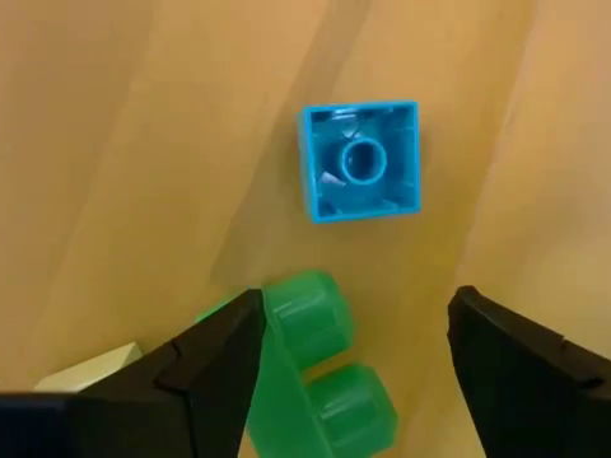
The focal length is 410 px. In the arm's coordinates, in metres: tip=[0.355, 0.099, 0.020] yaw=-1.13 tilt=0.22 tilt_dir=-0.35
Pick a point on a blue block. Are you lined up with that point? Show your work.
Blue block: at (360, 160)
Spot straight below the gripper: (333, 274)
Gap right in the image ~ 0.005 m
Gap up in the image ~ 0.037 m
Image right, in the arm's axes = (cos(yaw), sin(yaw)) = (cos(-1.13), sin(-1.13)) = (0.427, -0.904)
Image up, in the arm's axes = (-sin(yaw), cos(yaw)) = (0.904, 0.427)
Move = gap right * image right + gap up * image up = 0.005 * (0.427, -0.904) + 0.037 * (0.904, 0.427) = (0.036, 0.011) m
Target = tip + move = (0.355, 0.099) + (0.036, 0.011) = (0.391, 0.110) m
Distance to move = sqrt(0.036**2 + 0.011**2) = 0.038 m
Lined up (within 0.02 m)? 0.038 >= 0.02, so no
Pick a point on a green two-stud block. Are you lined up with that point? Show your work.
Green two-stud block: at (350, 410)
Spot straight below the gripper: (333, 274)
Gap right in the image ~ 0.002 m
Gap up in the image ~ -0.038 m
Image right, in the arm's axes = (cos(yaw), sin(yaw)) = (cos(-1.13), sin(-1.13)) = (0.427, -0.904)
Image up, in the arm's axes = (-sin(yaw), cos(yaw)) = (0.904, 0.427)
Move = gap right * image right + gap up * image up = 0.002 * (0.427, -0.904) + (-0.038) * (0.904, 0.427) = (-0.033, -0.018) m
Target = tip + move = (0.355, 0.099) + (-0.033, -0.018) = (0.322, 0.081) m
Distance to move = sqrt((-0.033)**2 + (-0.018)**2) = 0.038 m
Lined up (within 0.02 m)? 0.038 >= 0.02, so no
